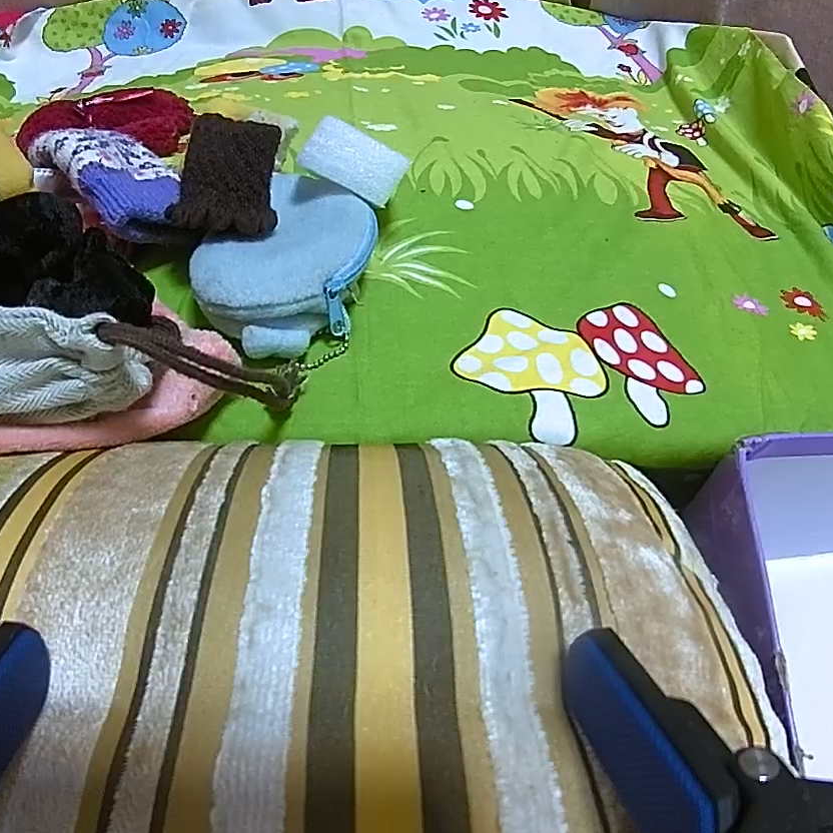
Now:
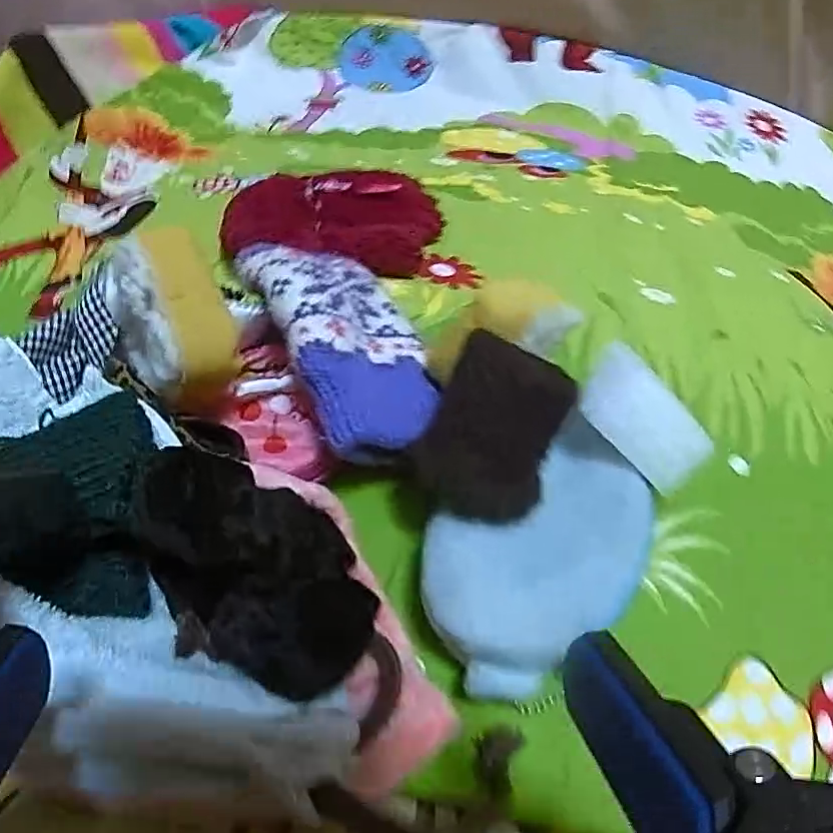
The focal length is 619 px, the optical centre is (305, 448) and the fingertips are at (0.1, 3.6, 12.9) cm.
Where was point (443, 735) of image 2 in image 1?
[225, 362]
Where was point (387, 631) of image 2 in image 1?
[168, 316]
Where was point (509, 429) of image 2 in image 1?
[235, 169]
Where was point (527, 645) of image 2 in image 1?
[281, 294]
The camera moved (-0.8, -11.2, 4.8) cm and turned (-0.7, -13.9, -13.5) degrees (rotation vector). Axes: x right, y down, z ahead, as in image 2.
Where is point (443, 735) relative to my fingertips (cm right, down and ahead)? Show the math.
In image 1: (225, 362)
Lens distortion: too large to triangulate
Depth ≈ 16.2 cm
Right of the camera ≈ 4.0 cm
Down from the camera ≈ 8.3 cm
From the fingertips = (right, down, depth) - fingertips = (4.0, 8.3, 16.2) - (0.1, 3.6, 12.9) = (3.9, 4.7, 3.3) cm
Would closing now pinch that exact spot? no
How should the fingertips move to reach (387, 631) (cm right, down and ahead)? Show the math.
In image 1: (168, 316)
Lens distortion: small
Without the rotation = (168, 316) rotated by (0.7, 13.9, 13.5) degrees = (354, 300)
Shift in y = 300 - 631 = -331 px
Pixels from centre = 300 - 448 = -148 px
Depth = (focal length * move down - pixels from centre * move ahead) / shift = (619 * (-11.2) - (-148) * 4.8) / (-331) = (-6932.8 - (-710.4)) / (-331) = -6222.4 / (-331) = 18.8 cm
Right of the camera ≈ 2.6 cm
Down from the camera ≈ 5.8 cm
From the fingertips = (right, down, depth) - fingertips = (2.6, 5.8, 18.8) - (0.1, 3.6, 12.9) = (2.5, 2.2, 5.9) cm
Would closing now pinch that exact spot? no
